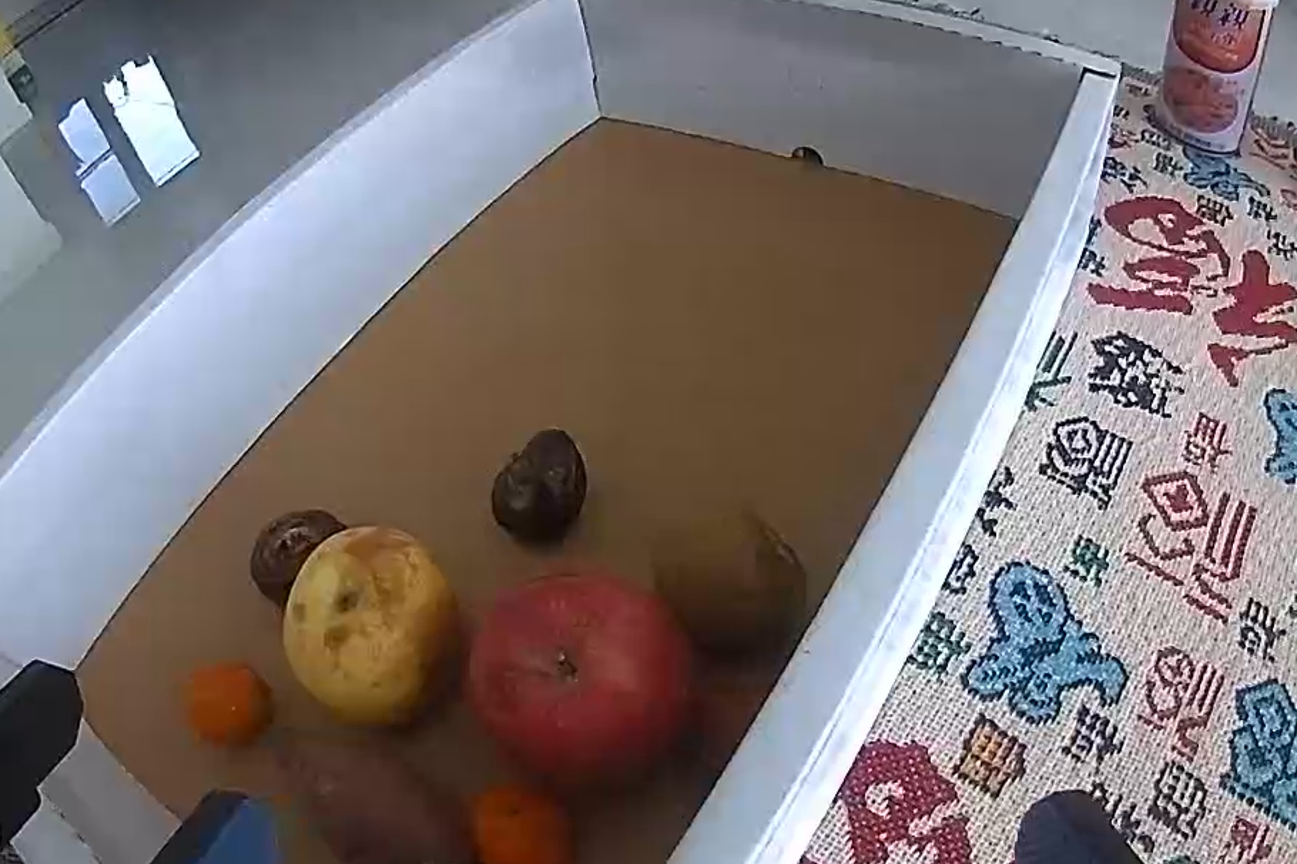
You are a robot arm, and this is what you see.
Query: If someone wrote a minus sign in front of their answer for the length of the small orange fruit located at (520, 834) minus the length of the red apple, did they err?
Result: no
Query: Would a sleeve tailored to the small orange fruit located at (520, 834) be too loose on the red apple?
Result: no
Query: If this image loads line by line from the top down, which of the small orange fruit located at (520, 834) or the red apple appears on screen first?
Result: the red apple
